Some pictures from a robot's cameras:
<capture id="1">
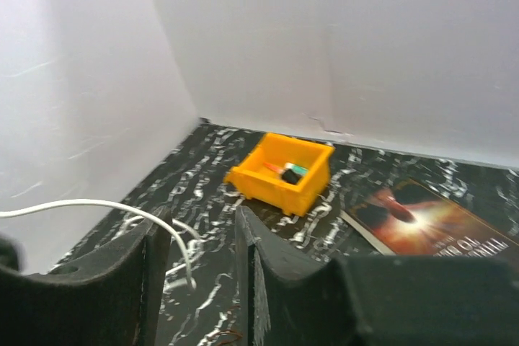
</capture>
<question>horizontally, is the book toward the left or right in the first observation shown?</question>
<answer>Right</answer>
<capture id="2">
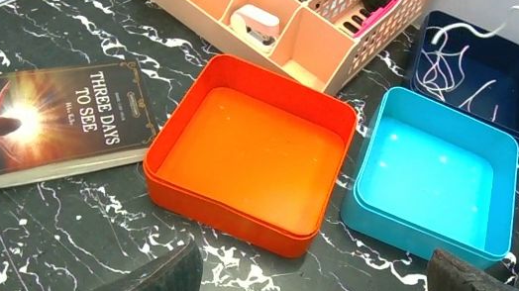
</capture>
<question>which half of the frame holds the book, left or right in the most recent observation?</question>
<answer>Left</answer>
